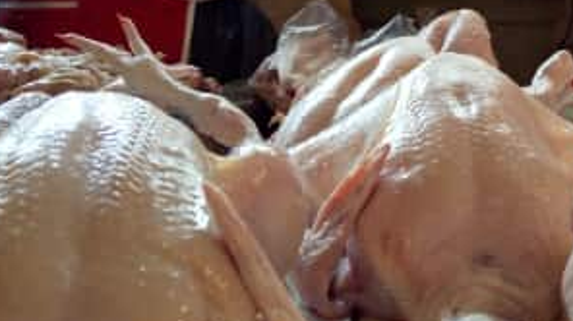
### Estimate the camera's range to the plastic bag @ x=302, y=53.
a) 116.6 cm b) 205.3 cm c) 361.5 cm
a

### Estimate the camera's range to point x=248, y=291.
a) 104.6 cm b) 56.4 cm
b

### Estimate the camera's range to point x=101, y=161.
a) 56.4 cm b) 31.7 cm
a

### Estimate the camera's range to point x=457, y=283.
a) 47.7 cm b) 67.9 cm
b

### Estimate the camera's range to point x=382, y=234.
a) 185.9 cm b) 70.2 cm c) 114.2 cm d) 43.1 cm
b

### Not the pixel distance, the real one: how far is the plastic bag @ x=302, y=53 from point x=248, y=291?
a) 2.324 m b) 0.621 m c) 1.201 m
b

